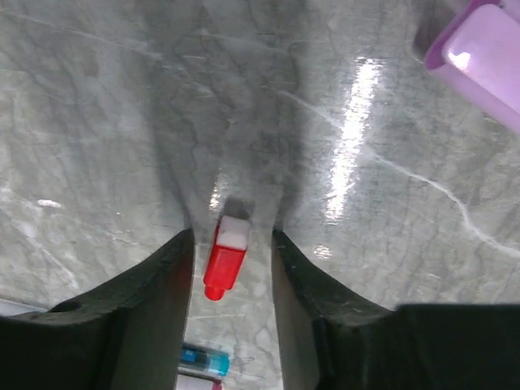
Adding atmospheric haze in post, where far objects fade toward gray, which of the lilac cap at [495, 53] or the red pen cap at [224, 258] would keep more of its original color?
The lilac cap
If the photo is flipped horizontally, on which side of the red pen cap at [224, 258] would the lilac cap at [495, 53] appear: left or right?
Left
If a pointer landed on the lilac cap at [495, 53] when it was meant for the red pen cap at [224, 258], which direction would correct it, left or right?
Left
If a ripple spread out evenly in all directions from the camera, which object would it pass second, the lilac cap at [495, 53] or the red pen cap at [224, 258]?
The red pen cap
